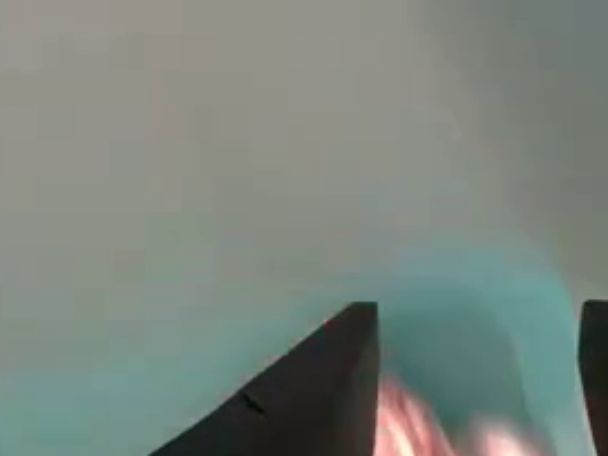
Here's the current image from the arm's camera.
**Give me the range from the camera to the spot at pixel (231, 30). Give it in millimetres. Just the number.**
214

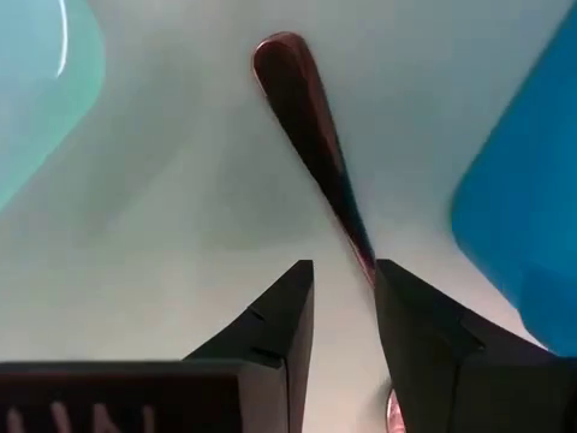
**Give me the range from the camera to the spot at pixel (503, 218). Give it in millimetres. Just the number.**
105

